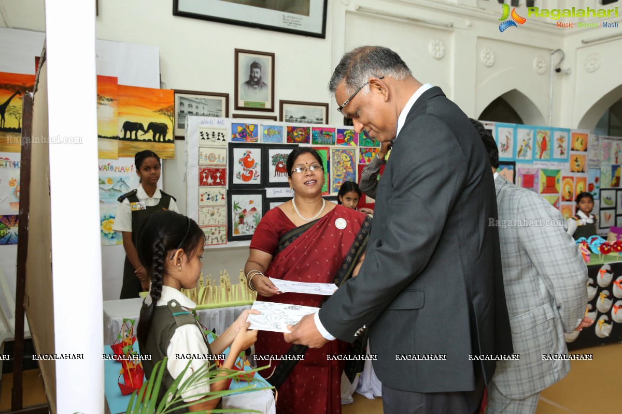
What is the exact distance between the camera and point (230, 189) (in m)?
4.84

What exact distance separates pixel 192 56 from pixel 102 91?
1009mm

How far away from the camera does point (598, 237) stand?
471 centimetres

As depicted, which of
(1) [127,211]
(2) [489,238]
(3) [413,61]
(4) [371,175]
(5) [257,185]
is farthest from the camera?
(3) [413,61]

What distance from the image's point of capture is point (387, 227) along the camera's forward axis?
1380 mm

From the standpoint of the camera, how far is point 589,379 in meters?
3.83

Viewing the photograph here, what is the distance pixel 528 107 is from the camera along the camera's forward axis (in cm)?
740

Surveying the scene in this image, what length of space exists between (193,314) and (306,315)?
0.39 metres

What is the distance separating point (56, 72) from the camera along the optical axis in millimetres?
948

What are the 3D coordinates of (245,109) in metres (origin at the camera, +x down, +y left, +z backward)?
(-1.06, 0.72, -5.13)

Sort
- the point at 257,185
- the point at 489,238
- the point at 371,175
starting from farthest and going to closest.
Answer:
the point at 257,185, the point at 371,175, the point at 489,238

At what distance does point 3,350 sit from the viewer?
3781 millimetres

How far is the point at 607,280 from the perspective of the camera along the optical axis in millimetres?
4277

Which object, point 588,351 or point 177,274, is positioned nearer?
point 177,274

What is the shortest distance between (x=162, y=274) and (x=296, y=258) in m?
1.13

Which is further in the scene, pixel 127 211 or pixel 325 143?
pixel 325 143

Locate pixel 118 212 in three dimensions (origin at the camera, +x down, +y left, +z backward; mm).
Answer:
(46, 1626, -3980)

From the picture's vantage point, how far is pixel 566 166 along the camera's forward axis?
7039 millimetres

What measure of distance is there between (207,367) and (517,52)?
726 cm

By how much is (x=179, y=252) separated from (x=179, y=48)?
3.72m

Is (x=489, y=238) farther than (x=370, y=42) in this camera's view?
No

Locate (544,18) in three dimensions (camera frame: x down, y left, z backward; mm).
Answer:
(-2907, -3603, -7254)

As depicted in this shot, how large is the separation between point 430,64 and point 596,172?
3581mm
